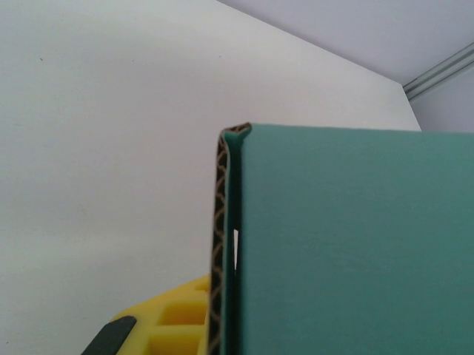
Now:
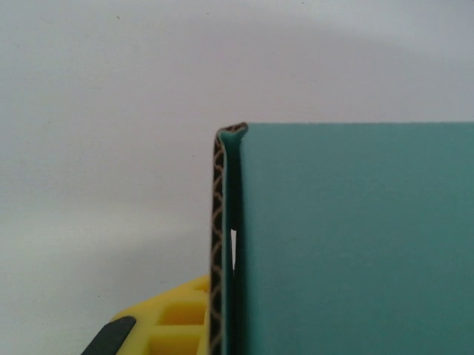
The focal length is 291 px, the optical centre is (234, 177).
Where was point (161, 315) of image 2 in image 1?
on the gripper
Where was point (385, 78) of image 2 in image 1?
[294, 119]
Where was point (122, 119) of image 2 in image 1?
[42, 155]
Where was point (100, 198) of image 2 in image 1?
[14, 235]
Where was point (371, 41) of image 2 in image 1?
[280, 89]
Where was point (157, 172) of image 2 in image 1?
[80, 206]
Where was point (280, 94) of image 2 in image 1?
[202, 132]
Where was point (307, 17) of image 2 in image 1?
[225, 67]
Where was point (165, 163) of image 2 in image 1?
[89, 197]
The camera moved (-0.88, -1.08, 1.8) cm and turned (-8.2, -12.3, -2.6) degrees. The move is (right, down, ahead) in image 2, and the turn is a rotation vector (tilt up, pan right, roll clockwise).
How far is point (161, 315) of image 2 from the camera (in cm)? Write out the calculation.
Same point in image 1: it moves with the camera, so can't triangulate
Estimated depth: about 6.5 cm
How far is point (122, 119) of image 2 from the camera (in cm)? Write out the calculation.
Same point in image 1: (42, 155)
Lens distortion: small
Corrected for the turn = (42, 155) rotated by (8.2, 12.3, 2.6) degrees = (121, 110)
Parallax in y = 110 - 119 = -9 px, too small to triangulate
Estimated depth: about 21.1 cm
